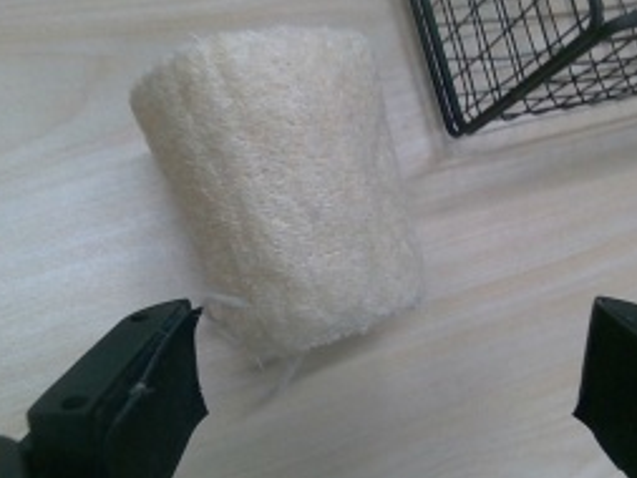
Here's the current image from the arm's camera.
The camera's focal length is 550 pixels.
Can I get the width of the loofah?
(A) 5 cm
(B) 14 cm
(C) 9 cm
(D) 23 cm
(A) 5 cm
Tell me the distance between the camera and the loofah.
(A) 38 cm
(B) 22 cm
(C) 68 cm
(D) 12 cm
(D) 12 cm
